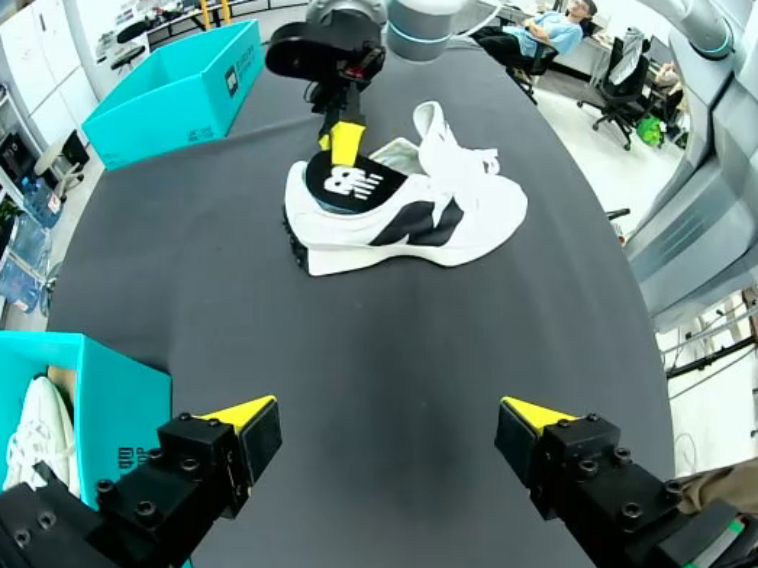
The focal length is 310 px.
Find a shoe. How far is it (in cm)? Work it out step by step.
Location: (448, 215)
Edges: (388, 145), (418, 257)
Size in the image = √((418 - 388)² + (257 - 145)²) = 116 px
True size ≈ 12.7 cm
Distance = focal length · true size / size in the image = 310 · 12.7 / 116 = 33.9 cm
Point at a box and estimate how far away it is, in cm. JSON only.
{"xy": [181, 99], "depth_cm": 33.3}
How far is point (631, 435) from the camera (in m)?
0.272
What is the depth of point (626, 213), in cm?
84.9
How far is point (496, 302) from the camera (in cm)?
33.9
